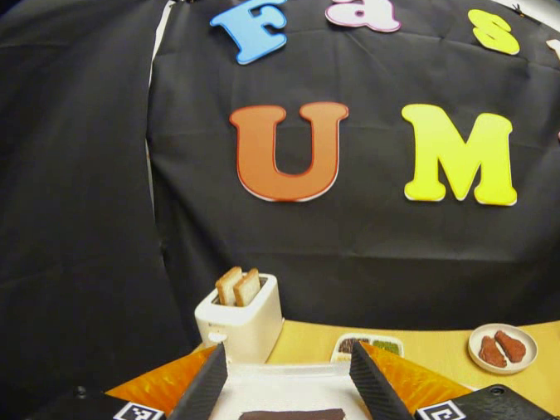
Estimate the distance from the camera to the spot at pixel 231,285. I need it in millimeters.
513
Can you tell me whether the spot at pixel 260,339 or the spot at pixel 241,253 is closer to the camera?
spot at pixel 260,339
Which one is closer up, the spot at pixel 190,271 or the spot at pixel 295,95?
spot at pixel 295,95
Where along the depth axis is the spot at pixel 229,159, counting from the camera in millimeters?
741
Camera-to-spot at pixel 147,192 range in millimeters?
728
